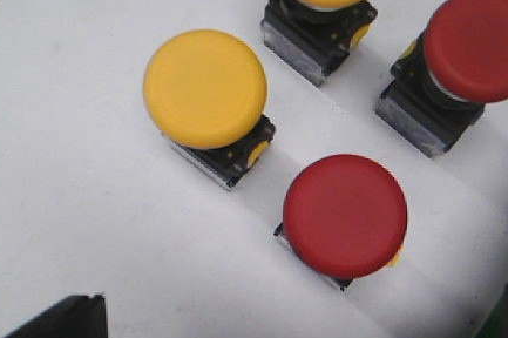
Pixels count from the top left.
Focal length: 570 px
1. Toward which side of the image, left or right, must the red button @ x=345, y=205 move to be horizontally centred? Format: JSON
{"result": "left"}
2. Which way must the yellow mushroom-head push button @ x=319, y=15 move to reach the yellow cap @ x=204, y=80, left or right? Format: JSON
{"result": "left"}
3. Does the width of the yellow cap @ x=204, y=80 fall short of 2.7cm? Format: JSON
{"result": false}
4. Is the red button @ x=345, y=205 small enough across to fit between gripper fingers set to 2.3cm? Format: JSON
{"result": false}
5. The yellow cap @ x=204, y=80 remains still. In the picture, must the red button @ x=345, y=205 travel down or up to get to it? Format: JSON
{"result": "up"}
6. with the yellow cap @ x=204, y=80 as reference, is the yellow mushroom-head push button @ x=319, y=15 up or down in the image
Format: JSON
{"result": "up"}
